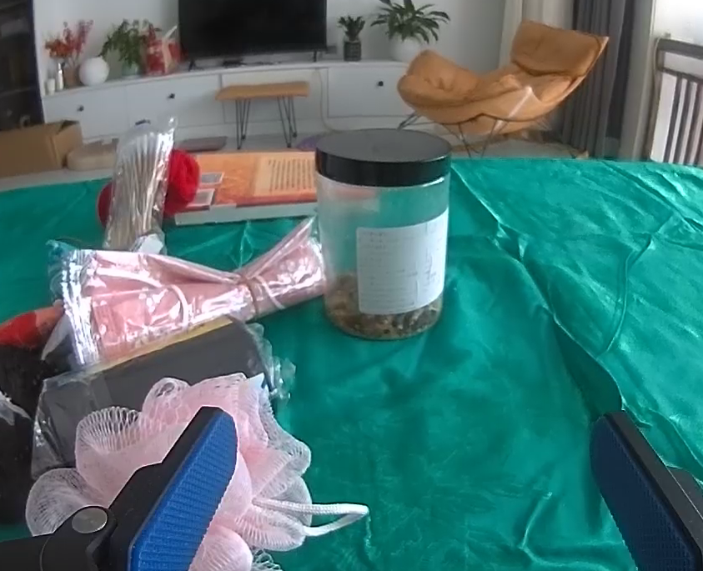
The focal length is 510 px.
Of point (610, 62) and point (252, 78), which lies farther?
point (252, 78)

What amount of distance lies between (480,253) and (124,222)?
1.020 feet

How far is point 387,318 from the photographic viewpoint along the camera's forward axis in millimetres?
324

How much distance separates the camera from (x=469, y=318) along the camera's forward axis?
346mm

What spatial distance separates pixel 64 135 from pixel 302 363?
2.906 meters

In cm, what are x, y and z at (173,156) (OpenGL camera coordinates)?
(-16.7, 11.8, -45.0)

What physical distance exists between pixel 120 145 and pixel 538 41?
2355mm

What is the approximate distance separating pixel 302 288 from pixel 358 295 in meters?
0.054

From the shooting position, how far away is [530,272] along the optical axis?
39.7cm

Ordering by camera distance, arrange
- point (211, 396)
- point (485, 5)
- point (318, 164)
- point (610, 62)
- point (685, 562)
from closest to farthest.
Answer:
point (685, 562) → point (211, 396) → point (318, 164) → point (610, 62) → point (485, 5)

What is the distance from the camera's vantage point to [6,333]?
0.299m

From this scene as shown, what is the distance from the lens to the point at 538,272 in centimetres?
39.3

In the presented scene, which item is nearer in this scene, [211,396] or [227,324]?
[211,396]

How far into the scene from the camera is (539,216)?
19.52 inches

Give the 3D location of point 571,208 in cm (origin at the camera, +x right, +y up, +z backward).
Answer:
(23.6, 8.3, -51.5)

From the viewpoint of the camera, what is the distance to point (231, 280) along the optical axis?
316 millimetres

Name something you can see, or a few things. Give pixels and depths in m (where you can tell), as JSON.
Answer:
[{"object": "black lid", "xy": [384, 158], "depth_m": 0.279}, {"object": "white cord", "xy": [324, 518]}]

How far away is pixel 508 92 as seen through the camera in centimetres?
179.0
